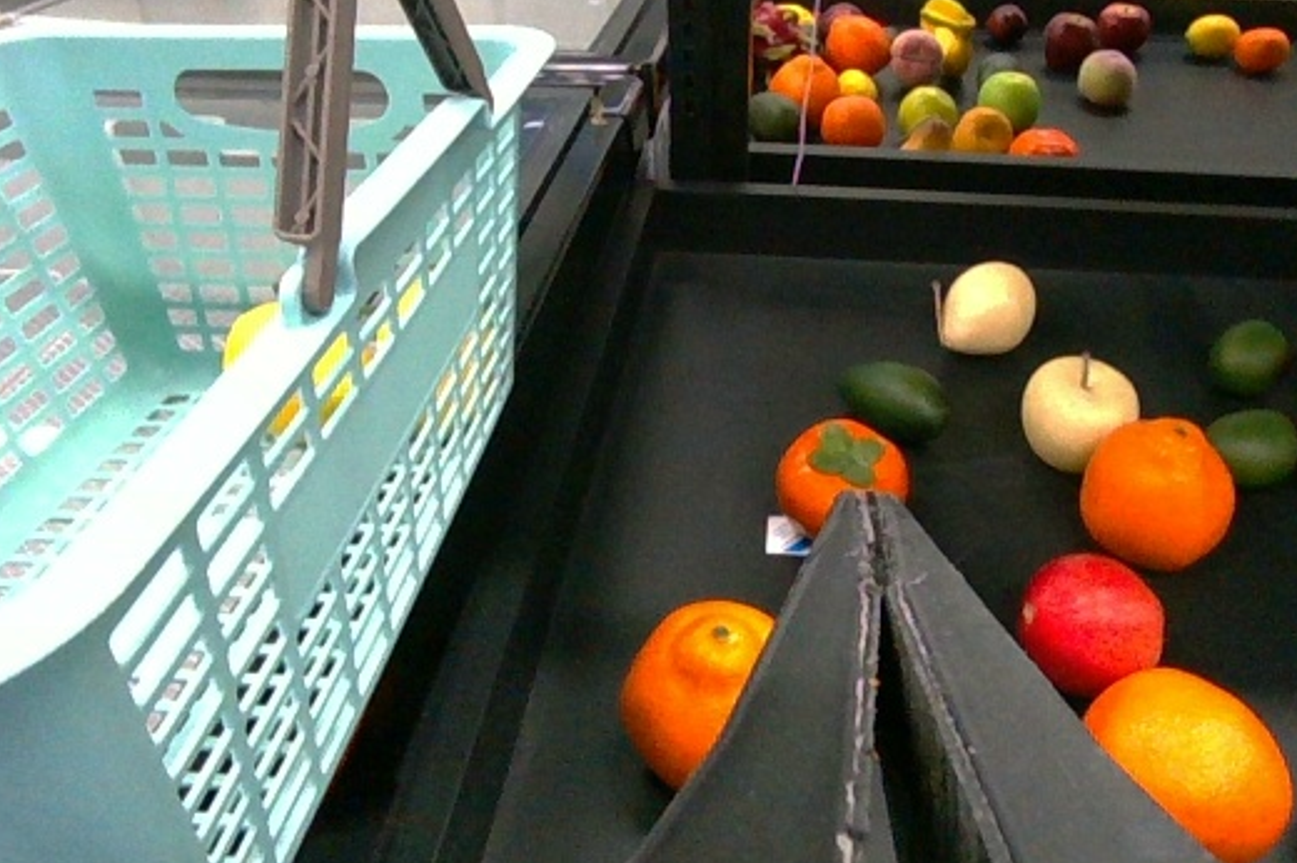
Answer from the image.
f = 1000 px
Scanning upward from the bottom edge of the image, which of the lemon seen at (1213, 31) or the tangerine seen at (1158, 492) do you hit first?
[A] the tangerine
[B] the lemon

A

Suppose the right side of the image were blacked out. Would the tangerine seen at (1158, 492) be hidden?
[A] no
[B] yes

B

